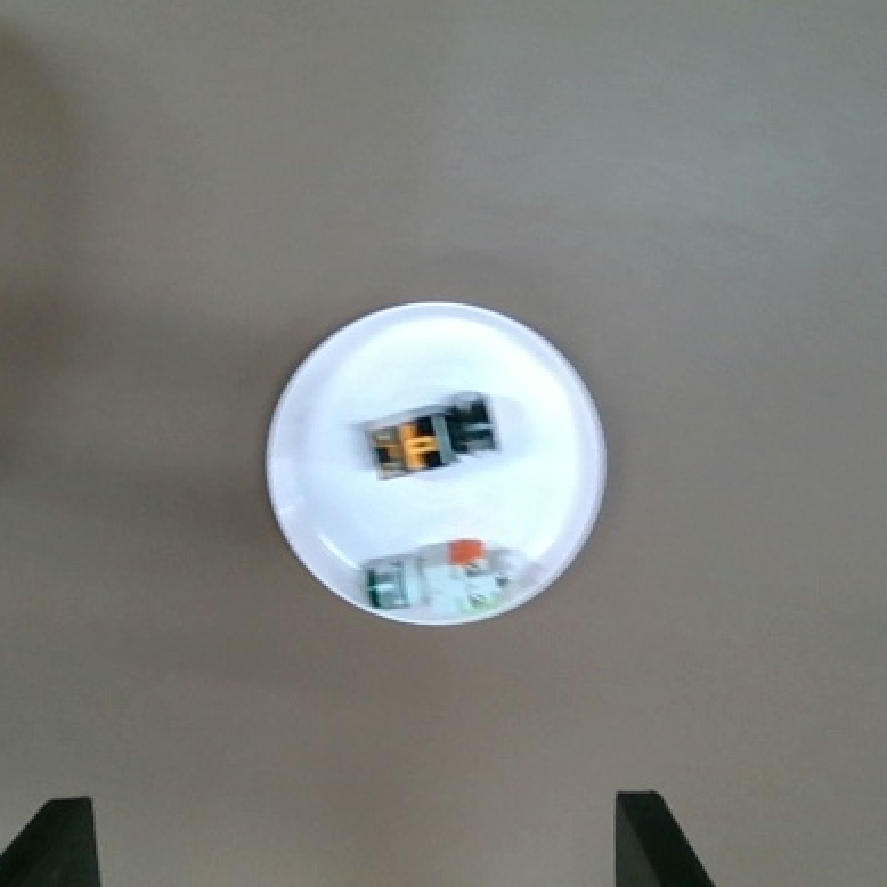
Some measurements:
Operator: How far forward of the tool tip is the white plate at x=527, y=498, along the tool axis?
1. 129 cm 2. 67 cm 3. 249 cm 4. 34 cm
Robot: 4
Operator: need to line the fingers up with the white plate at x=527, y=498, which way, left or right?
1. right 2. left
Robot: 1
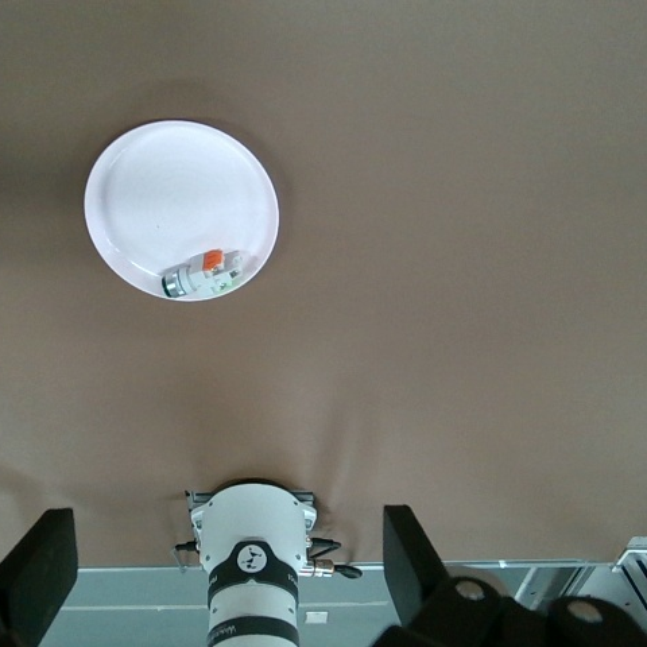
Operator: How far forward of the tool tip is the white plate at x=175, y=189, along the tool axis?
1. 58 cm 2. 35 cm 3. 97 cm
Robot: 2
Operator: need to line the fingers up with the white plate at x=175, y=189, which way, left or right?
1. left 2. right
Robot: 1
